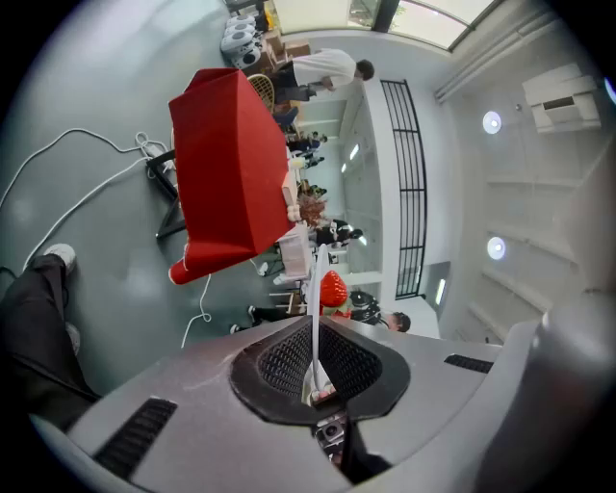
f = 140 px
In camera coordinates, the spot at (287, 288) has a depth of 2525mm.
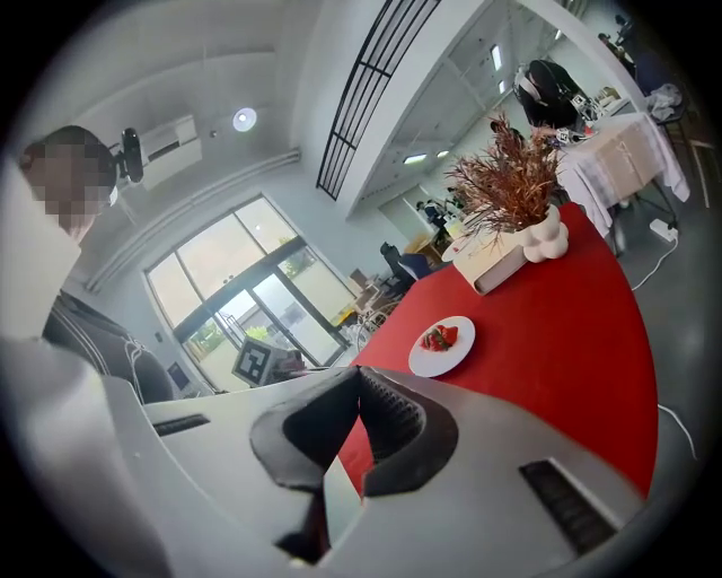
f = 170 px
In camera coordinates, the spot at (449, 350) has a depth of 286mm.
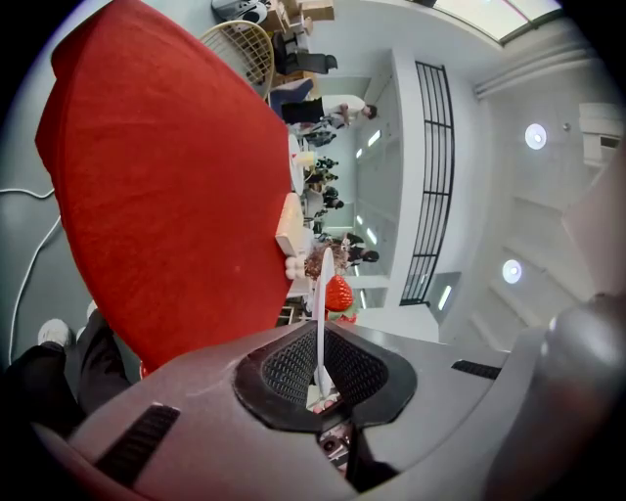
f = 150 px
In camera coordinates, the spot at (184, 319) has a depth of 147mm.
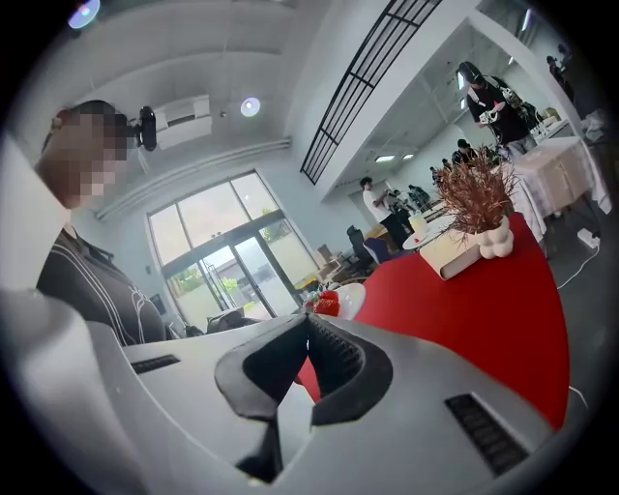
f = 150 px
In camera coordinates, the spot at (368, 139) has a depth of 2480mm.
